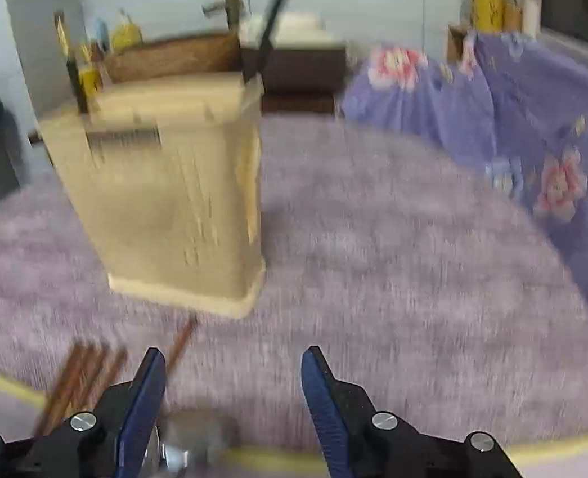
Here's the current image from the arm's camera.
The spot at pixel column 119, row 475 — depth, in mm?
I'd estimate 54mm.
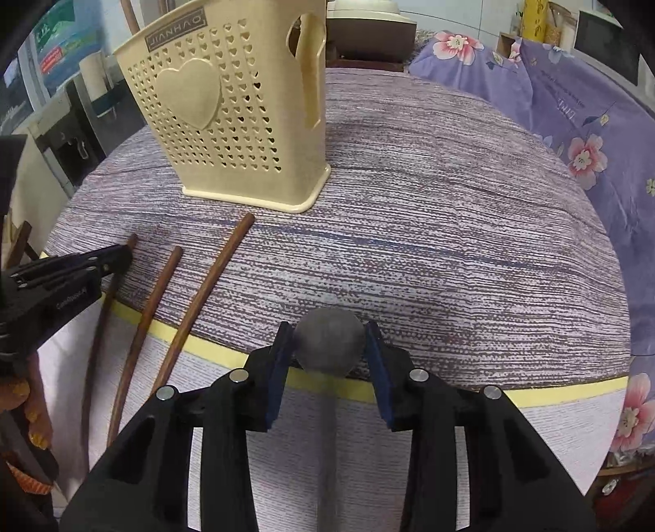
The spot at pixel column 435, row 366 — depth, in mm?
I'd estimate 116mm.
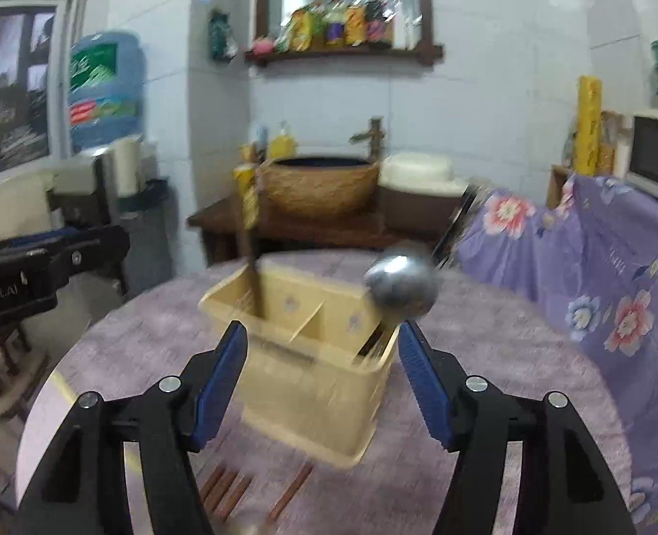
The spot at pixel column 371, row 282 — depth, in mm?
I'd estimate 189mm.
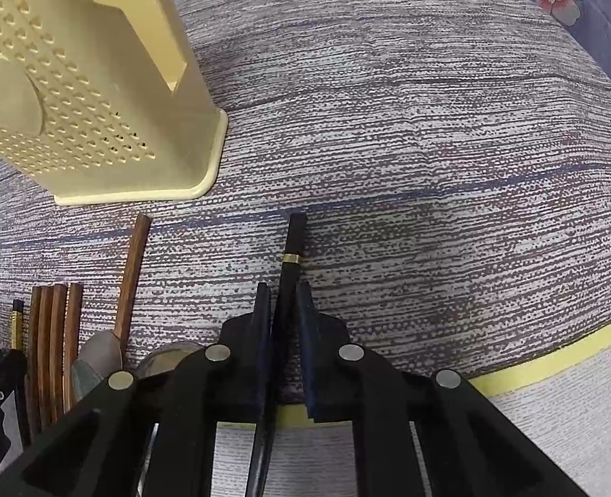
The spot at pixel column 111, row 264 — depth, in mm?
I'd estimate 151mm.
